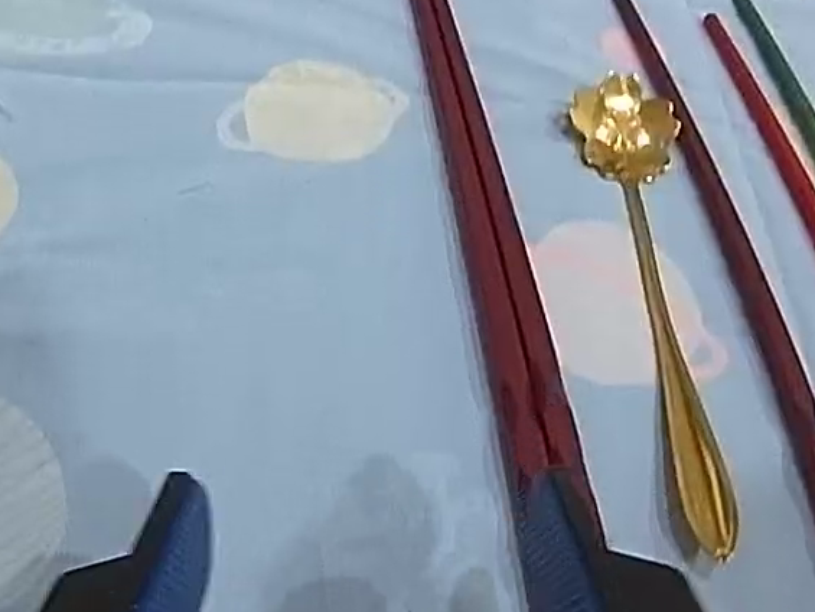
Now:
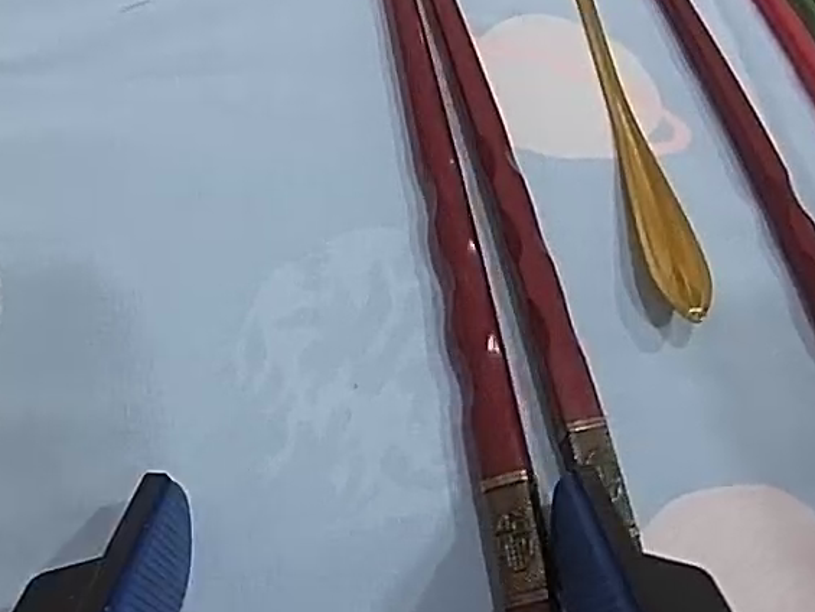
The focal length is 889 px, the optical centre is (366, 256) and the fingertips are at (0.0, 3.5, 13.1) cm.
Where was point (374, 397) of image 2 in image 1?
out of view
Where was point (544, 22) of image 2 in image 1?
[595, 229]
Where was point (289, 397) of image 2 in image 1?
out of view
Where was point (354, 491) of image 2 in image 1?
out of view
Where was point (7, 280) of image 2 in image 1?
[71, 487]
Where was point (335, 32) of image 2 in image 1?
[392, 234]
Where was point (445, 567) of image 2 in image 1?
out of view
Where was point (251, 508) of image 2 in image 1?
out of view
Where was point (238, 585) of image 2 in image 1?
out of view
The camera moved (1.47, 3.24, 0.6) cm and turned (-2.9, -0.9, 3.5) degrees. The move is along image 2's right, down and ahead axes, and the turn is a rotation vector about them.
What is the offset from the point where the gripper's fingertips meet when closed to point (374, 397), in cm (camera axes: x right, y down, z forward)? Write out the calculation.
In image 1: out of view, so can't triangulate
Depth ≈ 13.8 cm
Right of the camera = (x - centre x) · depth / focal length = (374 - 366) · 13.8 / 889 = 0.1 cm
Down from the camera = (y - centre y) · depth / focal length = (397 - 256) · 13.8 / 889 = 2.2 cm
From the fingertips = (right, down, depth) - fingertips = (0.1, 2.2, 13.8) - (0.0, 3.5, 13.1) = (0.1, -1.3, 0.7) cm
Would the fingertips close on that exact spot? maybe
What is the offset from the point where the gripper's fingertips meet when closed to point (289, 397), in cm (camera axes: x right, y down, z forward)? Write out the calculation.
In image 1: out of view, so can't triangulate
Depth ≈ 13.7 cm
Right of the camera = (x - centre x) · depth / focal length = (289 - 366) · 13.7 / 889 = -1.2 cm
Down from the camera = (y - centre y) · depth / focal length = (397 - 256) · 13.7 / 889 = 2.2 cm
From the fingertips = (right, down, depth) - fingertips = (-1.2, 2.2, 13.7) - (0.0, 3.5, 13.1) = (-1.2, -1.3, 0.6) cm
Would the fingertips close on that exact spot? maybe
